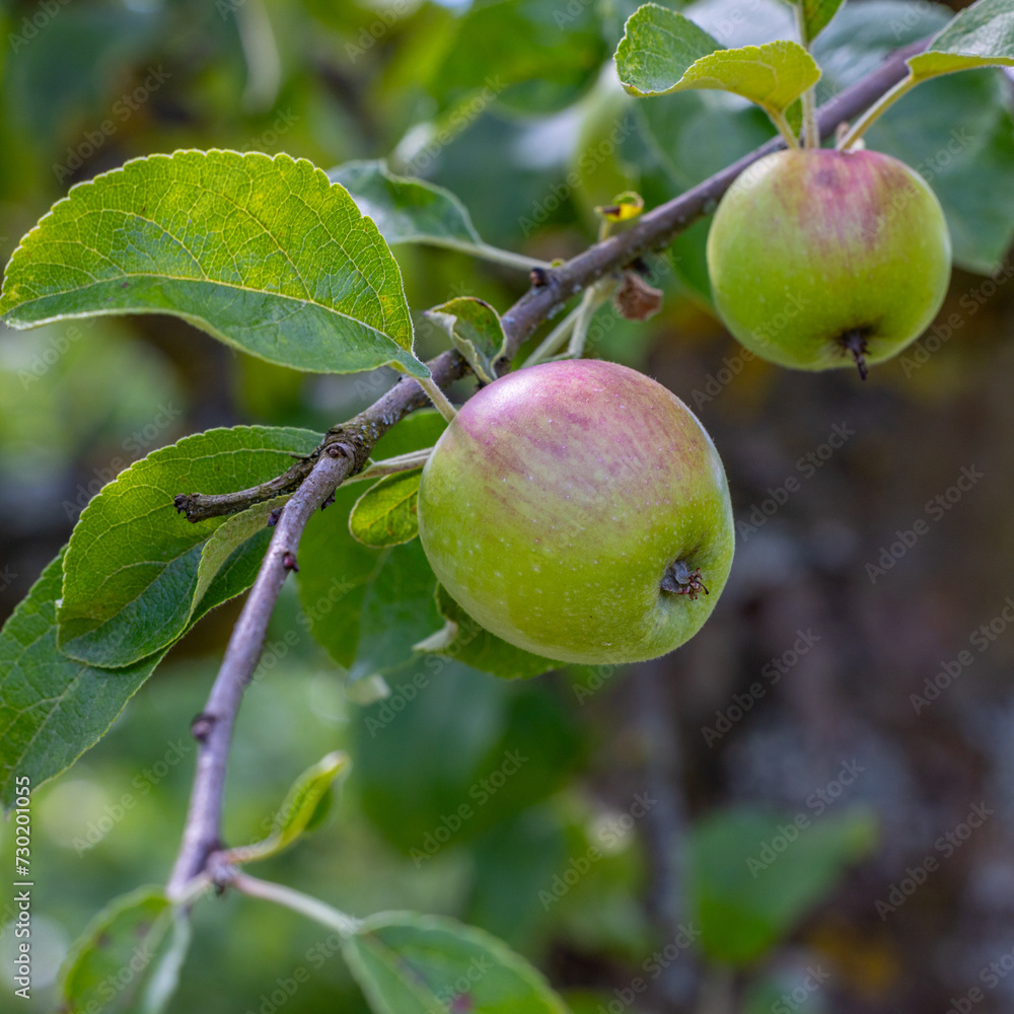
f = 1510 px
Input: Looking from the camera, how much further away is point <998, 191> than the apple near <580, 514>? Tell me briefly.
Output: Just about 12.6 cm.
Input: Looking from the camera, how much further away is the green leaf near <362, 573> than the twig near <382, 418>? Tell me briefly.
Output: Just about 5.6 cm.
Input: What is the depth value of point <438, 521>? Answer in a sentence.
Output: That's 25.9 cm.
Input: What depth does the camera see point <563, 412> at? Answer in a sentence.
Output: Its depth is about 25.6 cm.
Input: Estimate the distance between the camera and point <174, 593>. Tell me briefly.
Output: 26.5 cm, roughly.
